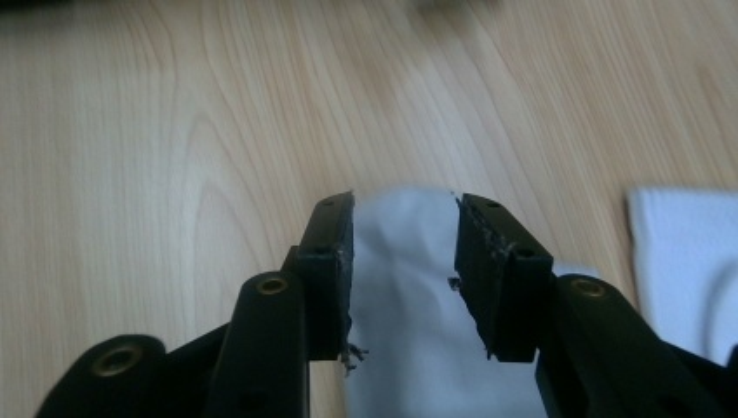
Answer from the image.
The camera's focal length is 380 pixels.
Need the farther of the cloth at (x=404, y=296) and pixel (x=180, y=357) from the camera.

cloth at (x=404, y=296)

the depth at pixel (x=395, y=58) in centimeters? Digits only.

16.1

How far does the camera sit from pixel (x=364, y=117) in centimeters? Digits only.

15.3

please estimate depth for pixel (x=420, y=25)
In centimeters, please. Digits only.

16.6

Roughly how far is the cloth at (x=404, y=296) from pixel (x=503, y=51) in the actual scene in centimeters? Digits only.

11.6

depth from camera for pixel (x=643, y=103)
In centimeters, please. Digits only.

16.9

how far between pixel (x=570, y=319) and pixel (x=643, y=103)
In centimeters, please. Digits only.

15.3

